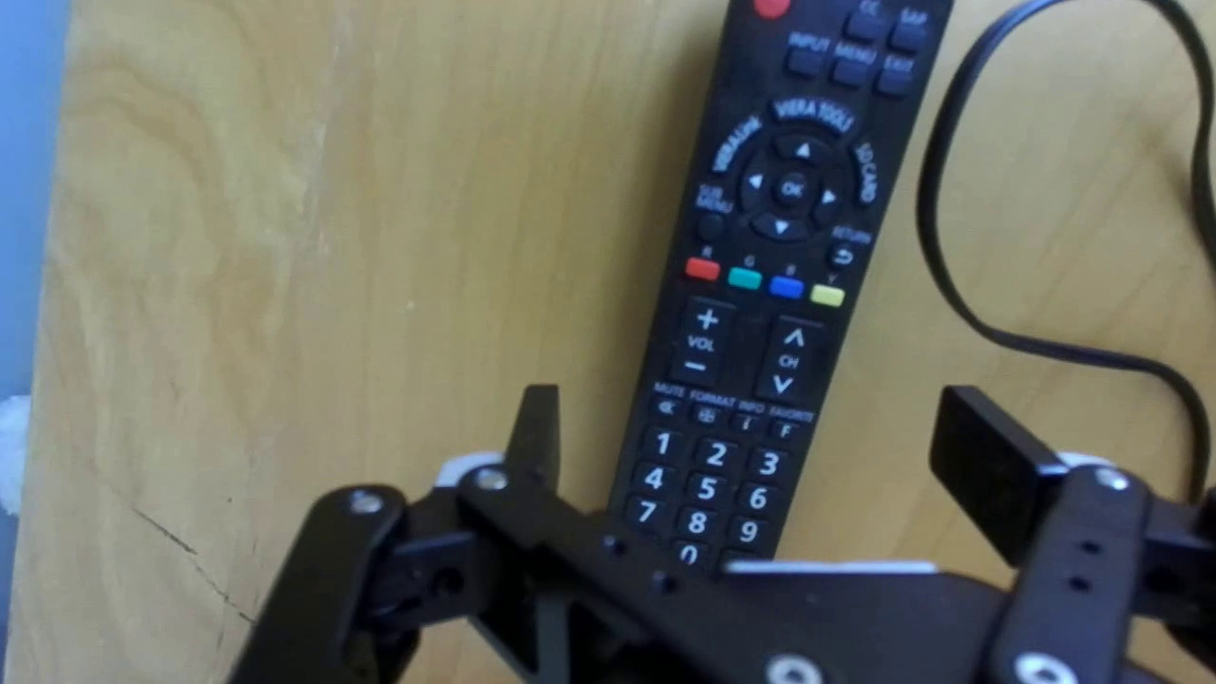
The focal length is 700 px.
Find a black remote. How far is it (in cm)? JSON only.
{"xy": [825, 60], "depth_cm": 16.2}
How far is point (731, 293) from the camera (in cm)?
17.6
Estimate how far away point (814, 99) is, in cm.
16.3
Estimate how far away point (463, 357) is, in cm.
20.5
